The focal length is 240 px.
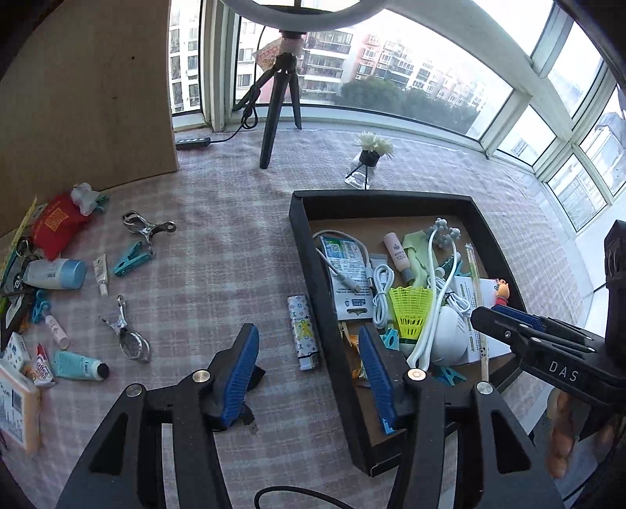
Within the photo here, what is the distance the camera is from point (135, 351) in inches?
7.81

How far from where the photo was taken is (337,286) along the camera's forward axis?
26.3cm

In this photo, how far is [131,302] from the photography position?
222mm

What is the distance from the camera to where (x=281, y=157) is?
1.240 feet

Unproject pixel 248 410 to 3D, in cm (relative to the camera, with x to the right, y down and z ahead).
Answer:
(-6.0, 14.3, 19.8)

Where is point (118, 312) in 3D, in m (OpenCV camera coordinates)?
(-0.223, 0.056, 0.212)

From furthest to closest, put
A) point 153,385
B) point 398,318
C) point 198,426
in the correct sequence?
point 398,318 > point 153,385 > point 198,426

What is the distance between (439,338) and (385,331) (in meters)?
0.06

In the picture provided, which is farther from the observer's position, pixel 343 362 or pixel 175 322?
pixel 175 322

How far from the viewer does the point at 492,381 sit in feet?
0.79

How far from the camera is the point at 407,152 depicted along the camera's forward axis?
47.8 cm

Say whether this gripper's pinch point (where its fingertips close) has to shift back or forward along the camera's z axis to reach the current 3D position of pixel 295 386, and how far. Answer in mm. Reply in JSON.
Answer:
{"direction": "forward", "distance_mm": 90}

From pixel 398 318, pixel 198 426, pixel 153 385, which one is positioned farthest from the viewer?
pixel 398 318

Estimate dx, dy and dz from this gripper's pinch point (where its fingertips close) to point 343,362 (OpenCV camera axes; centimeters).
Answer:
(3.0, 5.2, 6.9)

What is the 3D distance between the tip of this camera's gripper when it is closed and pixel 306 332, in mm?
116

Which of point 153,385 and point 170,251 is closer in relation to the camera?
point 153,385

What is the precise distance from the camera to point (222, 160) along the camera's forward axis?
1.151ft

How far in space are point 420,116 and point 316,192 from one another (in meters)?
0.51

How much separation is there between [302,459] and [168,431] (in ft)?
0.46

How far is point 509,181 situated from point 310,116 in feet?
2.45

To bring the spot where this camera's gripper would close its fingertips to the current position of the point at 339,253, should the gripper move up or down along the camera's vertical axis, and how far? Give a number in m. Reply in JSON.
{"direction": "up", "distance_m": 0.048}

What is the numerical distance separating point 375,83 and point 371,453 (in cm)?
65.1

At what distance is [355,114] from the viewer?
485 mm

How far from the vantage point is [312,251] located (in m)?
0.25

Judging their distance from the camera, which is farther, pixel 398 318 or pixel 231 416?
pixel 398 318

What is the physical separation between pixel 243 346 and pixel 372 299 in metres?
0.21

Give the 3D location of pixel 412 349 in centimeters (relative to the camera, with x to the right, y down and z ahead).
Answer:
(11.2, 9.2, 23.5)
